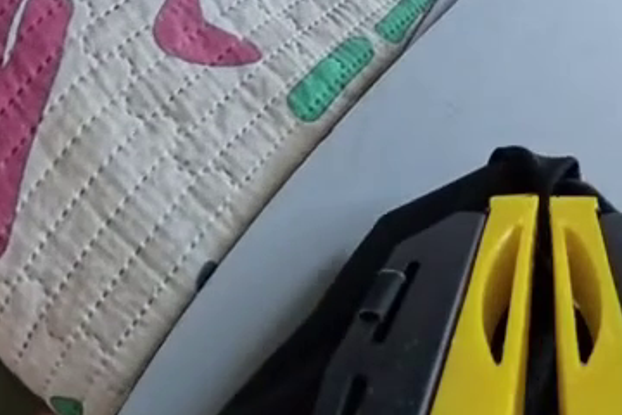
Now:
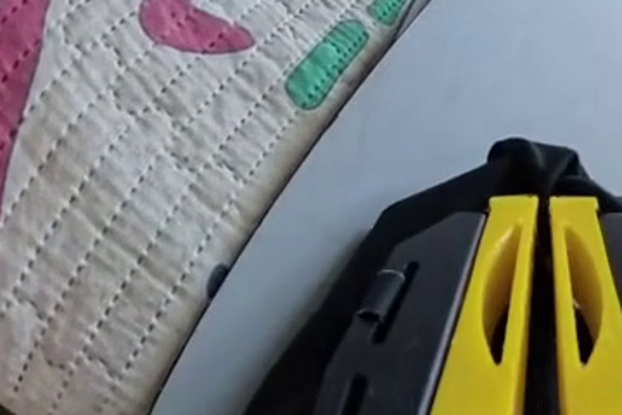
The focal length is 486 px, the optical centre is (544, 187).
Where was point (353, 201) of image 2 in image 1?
[341, 210]
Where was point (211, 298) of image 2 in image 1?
[199, 290]
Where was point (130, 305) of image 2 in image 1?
[126, 290]
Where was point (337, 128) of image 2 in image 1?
[333, 139]
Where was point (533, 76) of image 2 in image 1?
[540, 97]
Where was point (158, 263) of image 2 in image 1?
[153, 255]
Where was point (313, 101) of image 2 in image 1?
[313, 113]
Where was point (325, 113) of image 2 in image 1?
[323, 124]
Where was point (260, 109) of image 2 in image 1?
[261, 119]
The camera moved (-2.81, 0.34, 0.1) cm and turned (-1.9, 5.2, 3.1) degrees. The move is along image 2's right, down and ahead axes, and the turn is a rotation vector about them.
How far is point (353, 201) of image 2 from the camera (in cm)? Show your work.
In image 1: (341, 210)
Lens distortion: too large to triangulate
Depth ~ 20.1 cm
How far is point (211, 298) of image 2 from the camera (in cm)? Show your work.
In image 1: (199, 290)
Lens distortion: too large to triangulate
Depth ~ 15.0 cm
